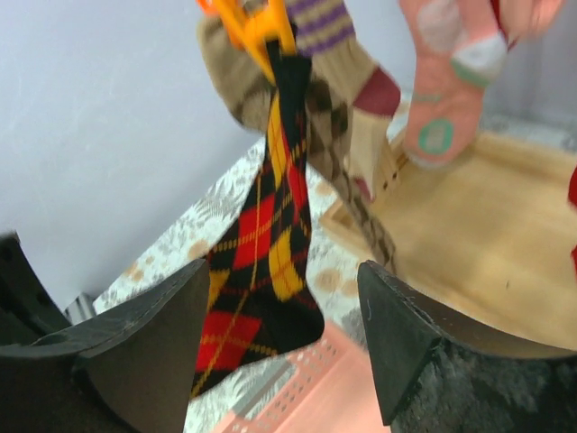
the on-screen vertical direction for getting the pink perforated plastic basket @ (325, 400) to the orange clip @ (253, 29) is up
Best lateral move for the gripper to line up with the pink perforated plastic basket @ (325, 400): right.
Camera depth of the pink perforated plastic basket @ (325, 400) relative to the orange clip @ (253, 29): farther.
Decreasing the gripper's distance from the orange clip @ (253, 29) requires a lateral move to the left.
